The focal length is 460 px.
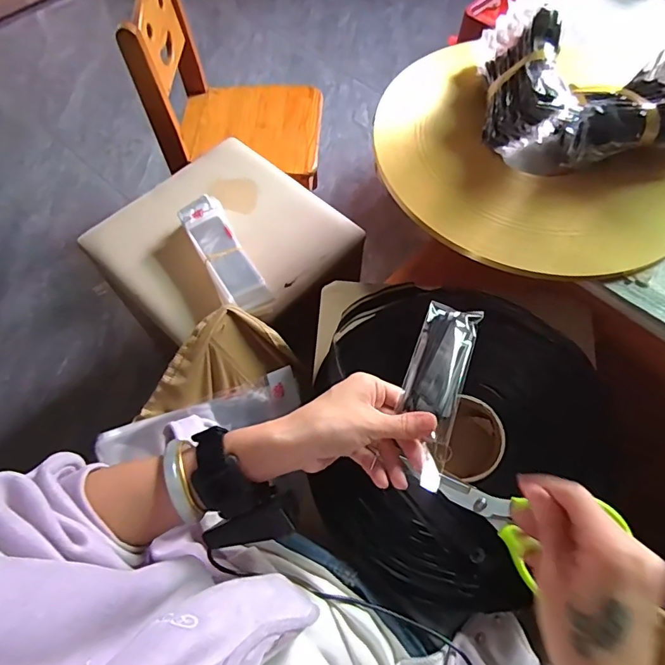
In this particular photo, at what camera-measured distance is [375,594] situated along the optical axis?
399 mm

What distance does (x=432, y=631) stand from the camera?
39.5 cm

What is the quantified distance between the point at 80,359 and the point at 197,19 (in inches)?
55.55

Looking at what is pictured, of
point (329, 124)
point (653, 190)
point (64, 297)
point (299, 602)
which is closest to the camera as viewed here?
point (299, 602)

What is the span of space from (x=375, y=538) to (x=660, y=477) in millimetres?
376

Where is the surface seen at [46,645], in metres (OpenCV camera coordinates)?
(-0.138, 0.151, 0.220)

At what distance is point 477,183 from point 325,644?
467mm

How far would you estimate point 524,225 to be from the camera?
482 millimetres

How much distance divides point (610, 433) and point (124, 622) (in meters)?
0.567

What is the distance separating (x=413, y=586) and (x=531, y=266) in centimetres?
32.5

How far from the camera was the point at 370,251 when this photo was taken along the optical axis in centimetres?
116.6

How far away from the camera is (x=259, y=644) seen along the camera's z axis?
0.252 meters

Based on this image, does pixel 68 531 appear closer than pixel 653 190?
Yes

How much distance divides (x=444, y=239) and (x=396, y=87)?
0.236 meters

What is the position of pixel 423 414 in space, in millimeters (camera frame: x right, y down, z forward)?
(70, 63, 350)

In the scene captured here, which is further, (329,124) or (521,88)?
(329,124)

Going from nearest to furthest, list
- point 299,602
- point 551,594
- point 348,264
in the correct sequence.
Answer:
point 551,594, point 299,602, point 348,264

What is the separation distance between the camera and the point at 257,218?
743 millimetres

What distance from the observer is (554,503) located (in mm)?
286

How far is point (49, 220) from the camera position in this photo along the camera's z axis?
120.5 cm

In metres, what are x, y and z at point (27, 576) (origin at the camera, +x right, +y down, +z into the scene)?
(-0.150, 0.120, 0.224)

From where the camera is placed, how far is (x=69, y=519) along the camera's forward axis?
0.288 meters

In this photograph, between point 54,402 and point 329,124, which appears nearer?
point 54,402
